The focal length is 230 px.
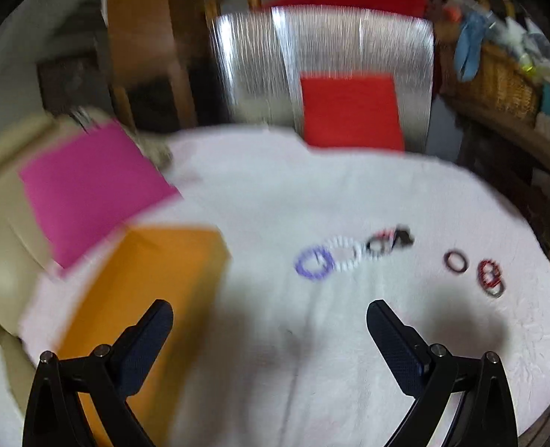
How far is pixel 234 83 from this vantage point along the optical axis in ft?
3.01

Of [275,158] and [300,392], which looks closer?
[300,392]

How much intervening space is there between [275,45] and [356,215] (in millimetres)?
863

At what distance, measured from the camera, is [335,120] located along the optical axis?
0.77m

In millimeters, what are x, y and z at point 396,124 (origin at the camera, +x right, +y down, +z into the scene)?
(472, -390, 744)

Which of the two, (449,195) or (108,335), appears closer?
(108,335)

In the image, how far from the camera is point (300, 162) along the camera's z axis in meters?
0.62

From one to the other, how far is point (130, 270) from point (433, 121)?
1.24 m

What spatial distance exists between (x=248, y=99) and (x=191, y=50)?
0.37 metres

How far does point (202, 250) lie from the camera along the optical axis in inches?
13.86

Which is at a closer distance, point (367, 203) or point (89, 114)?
point (367, 203)

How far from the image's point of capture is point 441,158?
0.91m

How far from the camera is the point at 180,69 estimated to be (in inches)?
27.93

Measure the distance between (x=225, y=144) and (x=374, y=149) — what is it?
519mm

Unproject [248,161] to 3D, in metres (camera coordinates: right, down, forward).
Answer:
(-0.073, -0.177, 0.628)

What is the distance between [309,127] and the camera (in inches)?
31.38

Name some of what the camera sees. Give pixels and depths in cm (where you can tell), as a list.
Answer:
- red bead bracelet (489, 273)
- maroon bangle (455, 261)
- orange box (135, 278): 32.3 cm
- purple bead bracelet (313, 264)
- white bead bracelet (345, 251)
- pink cushion (89, 188): 40.6 cm

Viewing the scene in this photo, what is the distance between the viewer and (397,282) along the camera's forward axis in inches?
10.92
